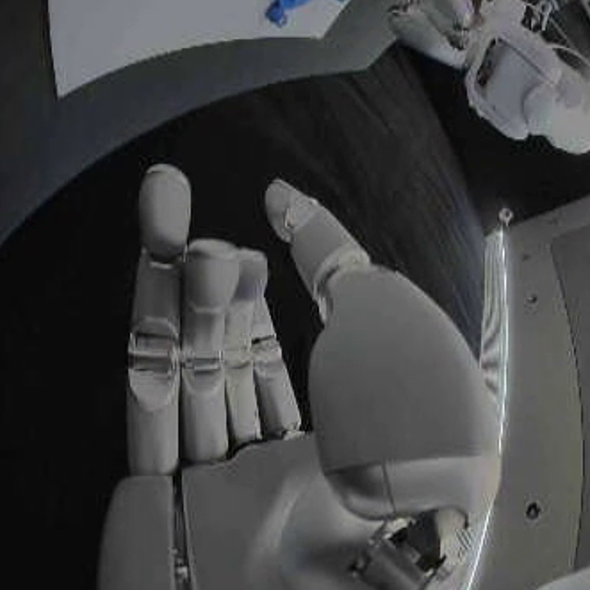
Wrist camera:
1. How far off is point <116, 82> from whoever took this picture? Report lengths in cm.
15
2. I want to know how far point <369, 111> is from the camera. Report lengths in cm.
125
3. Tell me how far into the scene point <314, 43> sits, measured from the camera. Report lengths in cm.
34
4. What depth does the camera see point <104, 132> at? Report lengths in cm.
18
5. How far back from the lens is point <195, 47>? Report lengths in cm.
19
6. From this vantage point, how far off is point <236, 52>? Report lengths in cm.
24
